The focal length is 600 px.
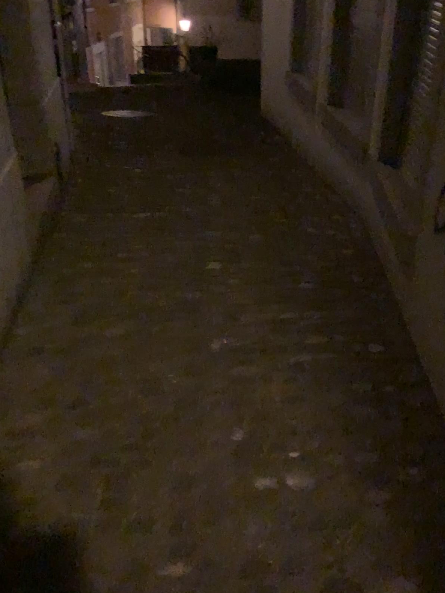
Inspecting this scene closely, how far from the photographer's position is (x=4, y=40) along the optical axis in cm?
360

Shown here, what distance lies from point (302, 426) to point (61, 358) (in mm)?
1036

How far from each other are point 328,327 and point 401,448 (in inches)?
32.4

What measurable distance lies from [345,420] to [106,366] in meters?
0.96

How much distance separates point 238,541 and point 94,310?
1.50 m

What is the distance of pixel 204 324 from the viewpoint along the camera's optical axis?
272 centimetres

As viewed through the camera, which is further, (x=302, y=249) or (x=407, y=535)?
(x=302, y=249)

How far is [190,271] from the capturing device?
10.7ft

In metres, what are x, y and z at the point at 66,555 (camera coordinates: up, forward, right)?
(-0.68, 1.58, -0.41)

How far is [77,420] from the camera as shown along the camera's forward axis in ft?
6.89

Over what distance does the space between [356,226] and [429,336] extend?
1792 mm

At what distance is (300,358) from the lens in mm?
2441

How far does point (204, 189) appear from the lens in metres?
4.70

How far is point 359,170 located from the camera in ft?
13.0

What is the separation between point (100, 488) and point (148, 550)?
0.28 metres

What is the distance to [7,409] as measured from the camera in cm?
215

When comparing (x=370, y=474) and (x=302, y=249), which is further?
(x=302, y=249)

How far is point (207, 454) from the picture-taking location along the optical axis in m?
1.95

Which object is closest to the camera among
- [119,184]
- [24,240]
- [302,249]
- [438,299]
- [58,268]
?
[438,299]

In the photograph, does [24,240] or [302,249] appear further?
[302,249]

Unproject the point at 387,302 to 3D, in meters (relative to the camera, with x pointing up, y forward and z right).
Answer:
(-0.03, 2.83, 0.78)

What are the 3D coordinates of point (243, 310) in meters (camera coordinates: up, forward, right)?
(-0.07, 2.84, 0.10)

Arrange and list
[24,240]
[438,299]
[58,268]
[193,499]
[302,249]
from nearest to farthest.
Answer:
[193,499] → [438,299] → [24,240] → [58,268] → [302,249]
